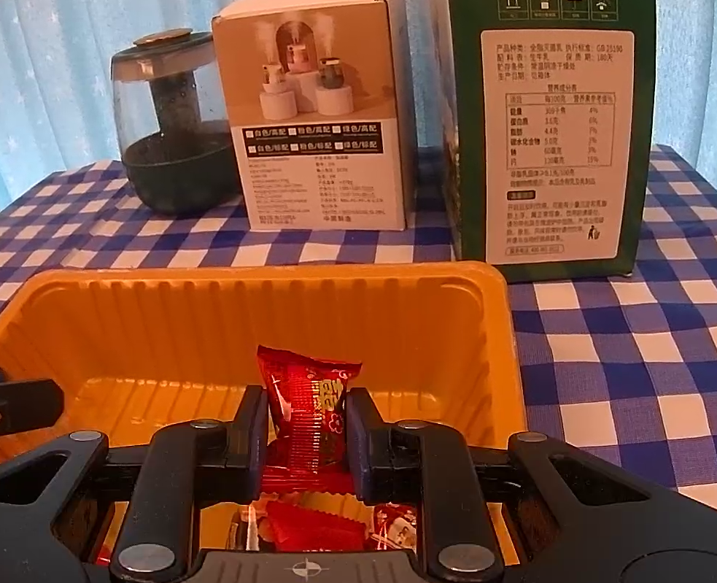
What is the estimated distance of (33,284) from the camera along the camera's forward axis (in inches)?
11.34

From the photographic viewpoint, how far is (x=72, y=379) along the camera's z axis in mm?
301

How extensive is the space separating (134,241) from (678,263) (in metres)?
0.457

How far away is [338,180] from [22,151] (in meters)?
0.975

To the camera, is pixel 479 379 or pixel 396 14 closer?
pixel 479 379

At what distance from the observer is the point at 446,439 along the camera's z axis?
92 millimetres

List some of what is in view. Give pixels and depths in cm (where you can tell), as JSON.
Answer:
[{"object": "red snack packet", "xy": [307, 391], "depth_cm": 14.2}, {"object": "dark glass-domed humidifier", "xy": [168, 130]}, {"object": "orange tray", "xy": [131, 318], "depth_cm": 29.1}, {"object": "green carton", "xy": [548, 117], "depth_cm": 29.4}, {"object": "blue-and-white checked cloth", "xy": [707, 348], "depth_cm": 28.6}, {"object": "white box", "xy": [314, 123], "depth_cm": 39.7}]

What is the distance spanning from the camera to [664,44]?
489mm

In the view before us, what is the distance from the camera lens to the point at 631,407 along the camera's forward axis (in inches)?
10.37

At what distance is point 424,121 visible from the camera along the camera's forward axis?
531 millimetres

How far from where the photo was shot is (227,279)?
0.273m

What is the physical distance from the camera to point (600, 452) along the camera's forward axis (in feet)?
0.805

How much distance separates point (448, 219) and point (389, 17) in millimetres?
170

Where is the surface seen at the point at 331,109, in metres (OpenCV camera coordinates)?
(-0.018, -0.134, 0.388)

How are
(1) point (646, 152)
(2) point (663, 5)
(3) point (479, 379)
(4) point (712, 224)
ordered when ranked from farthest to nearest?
(2) point (663, 5) > (4) point (712, 224) > (1) point (646, 152) > (3) point (479, 379)

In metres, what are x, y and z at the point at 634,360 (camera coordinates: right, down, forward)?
(0.162, 0.041, 0.289)

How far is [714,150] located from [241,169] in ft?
1.893

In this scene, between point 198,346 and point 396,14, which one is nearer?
point 198,346
